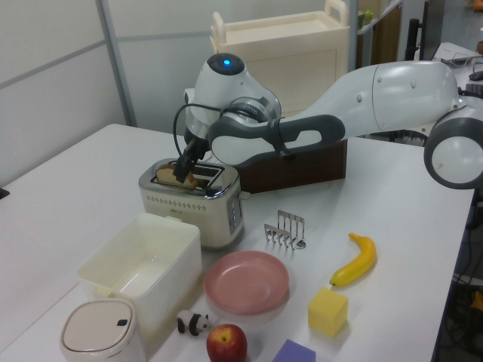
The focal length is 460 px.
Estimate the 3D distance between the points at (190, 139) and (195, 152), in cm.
3.9
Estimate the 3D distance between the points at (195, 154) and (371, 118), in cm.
43.3
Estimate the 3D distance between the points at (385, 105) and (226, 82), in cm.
29.2
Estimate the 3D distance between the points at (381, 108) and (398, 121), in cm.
3.3
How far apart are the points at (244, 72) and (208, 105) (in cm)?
9.5
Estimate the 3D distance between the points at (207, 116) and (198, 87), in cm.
6.4
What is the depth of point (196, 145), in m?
1.003
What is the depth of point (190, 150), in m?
1.021
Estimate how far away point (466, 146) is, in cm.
61.8
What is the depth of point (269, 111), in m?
0.874
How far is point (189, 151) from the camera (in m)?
1.026
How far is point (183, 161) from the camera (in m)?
1.012
